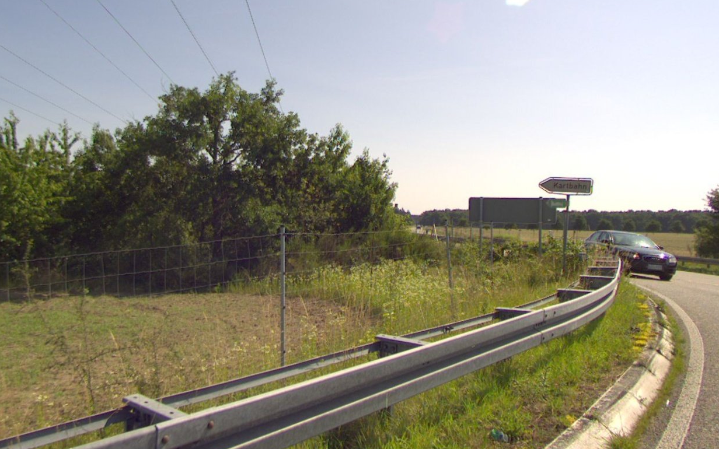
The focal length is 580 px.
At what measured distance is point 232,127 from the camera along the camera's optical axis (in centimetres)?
2000

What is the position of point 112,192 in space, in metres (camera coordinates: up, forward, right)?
(1.18, 21.47, -9.60)

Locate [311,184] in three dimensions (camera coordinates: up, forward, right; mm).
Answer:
(1650, 24792, -2080)

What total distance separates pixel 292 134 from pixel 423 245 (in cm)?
631

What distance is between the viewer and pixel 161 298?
16306 millimetres

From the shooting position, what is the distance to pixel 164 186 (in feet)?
73.2

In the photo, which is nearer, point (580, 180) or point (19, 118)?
point (580, 180)

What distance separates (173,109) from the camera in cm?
1891

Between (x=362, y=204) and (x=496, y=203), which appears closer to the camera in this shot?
(x=496, y=203)

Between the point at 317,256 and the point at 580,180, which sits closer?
the point at 580,180

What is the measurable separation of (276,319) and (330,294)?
12.3 feet

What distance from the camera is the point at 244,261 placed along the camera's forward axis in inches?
842

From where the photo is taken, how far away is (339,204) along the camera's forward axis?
81.3 feet

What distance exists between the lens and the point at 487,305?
10.0m

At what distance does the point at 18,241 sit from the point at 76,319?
802 centimetres

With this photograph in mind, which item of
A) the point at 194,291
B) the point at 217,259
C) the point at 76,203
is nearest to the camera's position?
the point at 194,291

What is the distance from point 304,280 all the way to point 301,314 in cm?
393

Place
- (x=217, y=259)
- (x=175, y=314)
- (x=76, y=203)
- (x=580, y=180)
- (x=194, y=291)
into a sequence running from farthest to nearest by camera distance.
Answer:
(x=76, y=203)
(x=217, y=259)
(x=194, y=291)
(x=580, y=180)
(x=175, y=314)

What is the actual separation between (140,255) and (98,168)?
5.99 metres

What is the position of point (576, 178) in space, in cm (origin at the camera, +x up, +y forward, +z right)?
(117, 1638, 564)

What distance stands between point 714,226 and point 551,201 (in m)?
35.7

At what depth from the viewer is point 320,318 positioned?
13119 millimetres

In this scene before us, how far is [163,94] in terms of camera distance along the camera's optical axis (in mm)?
21195
